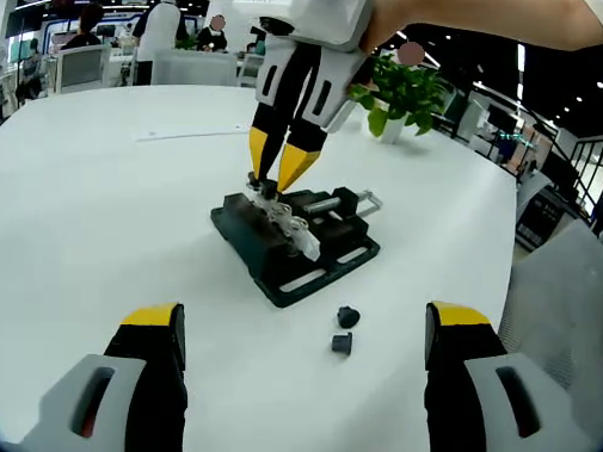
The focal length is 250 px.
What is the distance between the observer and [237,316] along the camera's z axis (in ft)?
0.607

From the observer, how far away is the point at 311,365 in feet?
0.543

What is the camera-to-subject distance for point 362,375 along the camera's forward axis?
6.50 inches

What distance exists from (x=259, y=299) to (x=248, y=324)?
0.027m

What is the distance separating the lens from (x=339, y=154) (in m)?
0.560

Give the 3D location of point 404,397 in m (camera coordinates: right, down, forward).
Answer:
(0.078, 0.136, 0.150)

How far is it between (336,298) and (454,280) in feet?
0.580

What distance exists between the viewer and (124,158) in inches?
12.91

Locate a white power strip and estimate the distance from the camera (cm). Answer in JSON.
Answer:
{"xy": [179, 132], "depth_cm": 44.6}

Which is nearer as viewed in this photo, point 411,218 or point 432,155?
point 411,218

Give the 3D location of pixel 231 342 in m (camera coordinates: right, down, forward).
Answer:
(-0.051, 0.087, 0.165)

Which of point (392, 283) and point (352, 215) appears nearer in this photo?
point (392, 283)

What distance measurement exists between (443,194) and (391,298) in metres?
0.407

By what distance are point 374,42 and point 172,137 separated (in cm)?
42.3

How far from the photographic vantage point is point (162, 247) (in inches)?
8.57

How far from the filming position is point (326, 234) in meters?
0.254

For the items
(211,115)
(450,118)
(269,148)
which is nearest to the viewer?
(269,148)

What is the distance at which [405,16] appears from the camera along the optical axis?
13.0cm
